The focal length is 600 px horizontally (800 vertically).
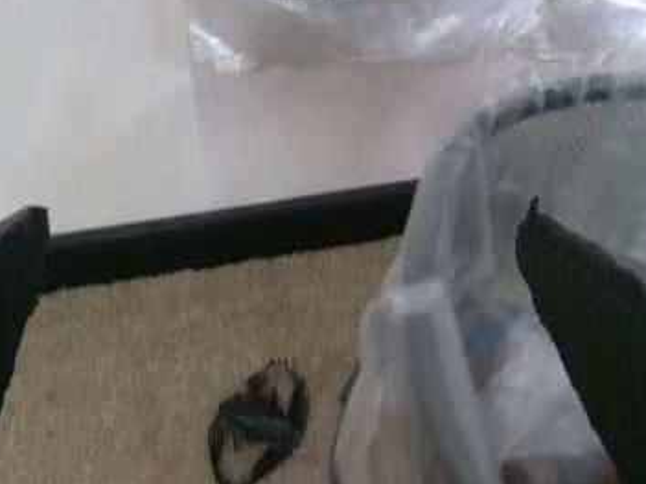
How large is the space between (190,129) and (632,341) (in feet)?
1.40

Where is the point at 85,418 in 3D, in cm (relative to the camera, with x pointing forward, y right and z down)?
(47.8, -19.8, 11.1)

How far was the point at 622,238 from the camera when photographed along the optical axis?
0.29 meters

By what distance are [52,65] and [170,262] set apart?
183mm

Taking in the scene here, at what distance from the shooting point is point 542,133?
10.56 inches

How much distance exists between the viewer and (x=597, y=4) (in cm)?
42.8

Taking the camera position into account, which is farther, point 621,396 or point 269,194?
point 269,194

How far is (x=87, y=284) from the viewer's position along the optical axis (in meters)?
0.54

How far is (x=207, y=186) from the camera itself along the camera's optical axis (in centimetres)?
52.7

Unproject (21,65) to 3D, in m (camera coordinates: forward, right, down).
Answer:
(0.413, -0.223, -0.099)

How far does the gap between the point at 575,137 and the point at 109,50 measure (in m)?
0.32

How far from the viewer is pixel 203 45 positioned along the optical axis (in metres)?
0.39

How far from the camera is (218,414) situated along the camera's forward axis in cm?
49.5

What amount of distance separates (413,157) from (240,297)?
0.19 metres

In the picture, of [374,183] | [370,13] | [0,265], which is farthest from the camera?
[374,183]

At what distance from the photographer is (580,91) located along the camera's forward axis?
0.883 ft

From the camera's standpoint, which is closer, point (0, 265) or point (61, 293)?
point (0, 265)

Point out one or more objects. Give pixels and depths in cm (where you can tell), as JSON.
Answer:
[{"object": "black scrap", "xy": [260, 427], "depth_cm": 49.2}, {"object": "bag", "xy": [455, 352]}]
